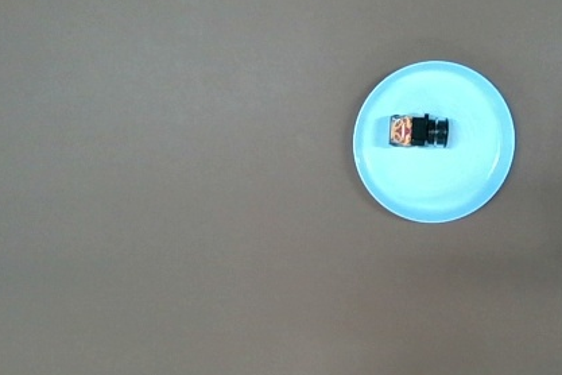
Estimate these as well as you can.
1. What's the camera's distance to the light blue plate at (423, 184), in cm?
62.6 centimeters
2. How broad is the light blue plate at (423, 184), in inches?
7.3 inches
